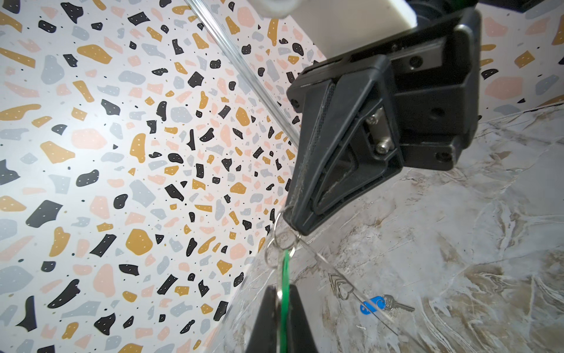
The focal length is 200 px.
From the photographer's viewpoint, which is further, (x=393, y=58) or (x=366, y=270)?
(x=366, y=270)

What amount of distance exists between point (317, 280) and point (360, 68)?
0.478 m

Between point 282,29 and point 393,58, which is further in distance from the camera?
point 282,29

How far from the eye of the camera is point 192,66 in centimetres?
64.7

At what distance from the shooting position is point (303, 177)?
105 mm

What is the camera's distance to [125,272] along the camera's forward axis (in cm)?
50.5

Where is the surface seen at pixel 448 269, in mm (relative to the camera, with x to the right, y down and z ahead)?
(293, 133, 337)

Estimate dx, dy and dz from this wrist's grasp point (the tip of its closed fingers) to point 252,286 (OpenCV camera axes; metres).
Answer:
(-0.080, 0.245, 0.525)

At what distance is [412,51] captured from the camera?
0.302 feet

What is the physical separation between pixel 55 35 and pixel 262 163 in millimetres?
613

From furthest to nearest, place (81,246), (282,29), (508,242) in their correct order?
1. (282,29)
2. (81,246)
3. (508,242)

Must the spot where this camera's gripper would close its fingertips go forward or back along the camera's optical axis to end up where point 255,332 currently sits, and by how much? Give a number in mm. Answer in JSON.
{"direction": "back", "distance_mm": 27}

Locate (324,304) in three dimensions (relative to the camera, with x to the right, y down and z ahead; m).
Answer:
(0.104, 0.246, 0.439)

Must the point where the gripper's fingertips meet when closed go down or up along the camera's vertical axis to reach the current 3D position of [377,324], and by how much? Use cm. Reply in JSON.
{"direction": "down", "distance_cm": 18.0}

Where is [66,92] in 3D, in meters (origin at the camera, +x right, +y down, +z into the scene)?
(-0.501, -0.207, 0.465)

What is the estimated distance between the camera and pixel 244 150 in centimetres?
74.2

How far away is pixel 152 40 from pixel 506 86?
3.028 feet

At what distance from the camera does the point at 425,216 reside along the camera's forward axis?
41.7 centimetres

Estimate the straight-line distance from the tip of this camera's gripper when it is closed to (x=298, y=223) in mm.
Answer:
36

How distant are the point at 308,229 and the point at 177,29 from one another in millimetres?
782

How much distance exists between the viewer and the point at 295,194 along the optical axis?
0.105m

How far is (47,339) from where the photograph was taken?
0.411 meters

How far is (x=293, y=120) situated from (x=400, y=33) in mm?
771

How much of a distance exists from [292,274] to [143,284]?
1.311ft

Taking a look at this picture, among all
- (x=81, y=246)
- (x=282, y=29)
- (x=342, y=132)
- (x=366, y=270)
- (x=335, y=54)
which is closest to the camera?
(x=342, y=132)

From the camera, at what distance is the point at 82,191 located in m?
0.467
